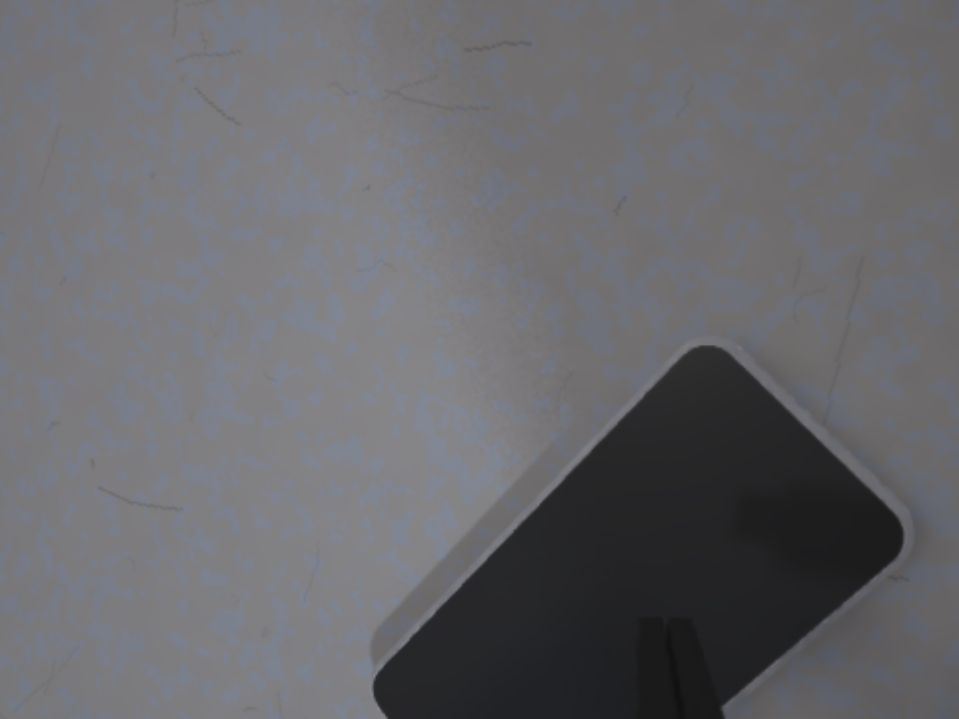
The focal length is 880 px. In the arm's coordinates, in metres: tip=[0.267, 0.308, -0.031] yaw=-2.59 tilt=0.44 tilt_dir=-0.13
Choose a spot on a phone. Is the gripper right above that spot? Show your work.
Phone: at (658, 538)
Going straight down, the gripper lands at: (716, 567)
Error right in the image ~ -0.014 m
Error up in the image ~ 0.005 m
Image right, in the arm's axes = (cos(yaw), sin(yaw)) = (cos(-2.59), sin(-2.59)) = (-0.852, -0.524)
Image up, in the arm's axes = (-sin(yaw), cos(yaw)) = (0.524, -0.852)
Move = error right * image right + error up * image up = -0.014 * (-0.852, -0.524) + 0.005 * (0.524, -0.852) = (0.015, 0.003) m
New position = tip + move = (0.267, 0.308) + (0.015, 0.003) = (0.282, 0.311) m
Length of the move = sqrt(0.015**2 + 0.003**2) = 0.015 m
Lined up (within 0.02 m)? 0.015 < 0.02, so yes
